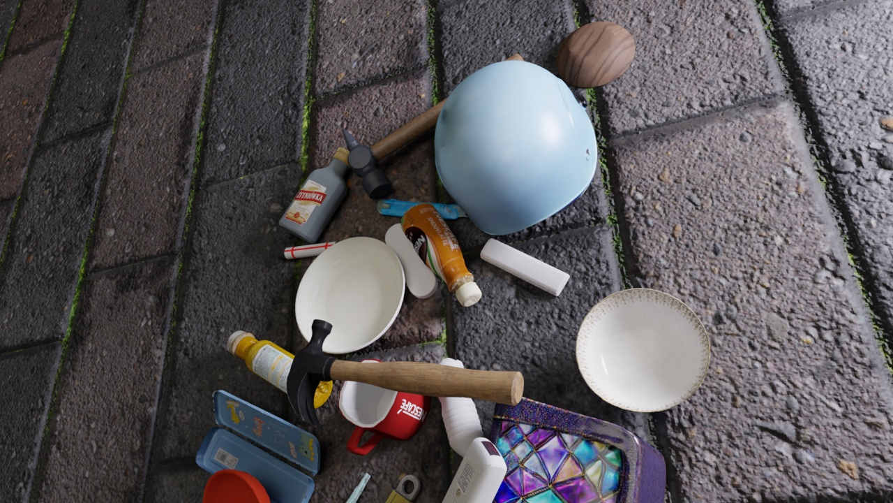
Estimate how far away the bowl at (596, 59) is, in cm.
96.6
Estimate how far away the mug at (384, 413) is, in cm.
82.4
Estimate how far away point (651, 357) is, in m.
0.713
